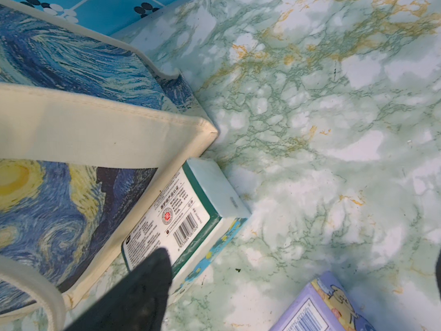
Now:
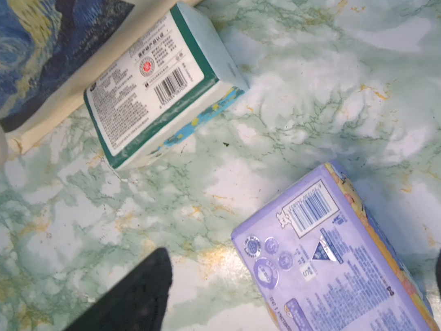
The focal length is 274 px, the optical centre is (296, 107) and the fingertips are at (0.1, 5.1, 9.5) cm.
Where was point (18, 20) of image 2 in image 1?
[76, 207]
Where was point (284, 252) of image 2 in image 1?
out of view
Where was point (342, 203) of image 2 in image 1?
[330, 319]
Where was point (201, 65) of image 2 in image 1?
[207, 208]
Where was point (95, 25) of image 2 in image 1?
[129, 192]
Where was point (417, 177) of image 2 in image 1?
[404, 276]
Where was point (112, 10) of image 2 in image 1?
[141, 177]
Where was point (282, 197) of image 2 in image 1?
[280, 321]
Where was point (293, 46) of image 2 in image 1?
[281, 171]
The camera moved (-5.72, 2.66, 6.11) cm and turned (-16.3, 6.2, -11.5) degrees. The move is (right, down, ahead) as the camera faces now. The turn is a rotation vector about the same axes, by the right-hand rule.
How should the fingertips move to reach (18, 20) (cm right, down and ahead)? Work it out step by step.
Match in image 1: (76, 207)
Lens distortion: small, but non-square pixels can throw off triangulation
Estimated depth: about 20.0 cm
Right of the camera: about -20.5 cm
Down from the camera: about -5.9 cm
Offset = (right, down, depth) - fingertips = (-20.5, -5.9, 20.0) - (0.1, 5.1, 9.5) = (-20.6, -11.0, 10.5) cm
Between the fingers? no
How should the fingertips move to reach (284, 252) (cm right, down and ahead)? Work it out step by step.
Match in image 1: out of view, so can't triangulate
Estimated depth: about 20.4 cm
Right of the camera: about -0.9 cm
Down from the camera: about 10.2 cm
Offset = (right, down, depth) - fingertips = (-0.9, 10.2, 20.4) - (0.1, 5.1, 9.5) = (-1.0, 5.1, 10.9) cm
Between the fingers? no
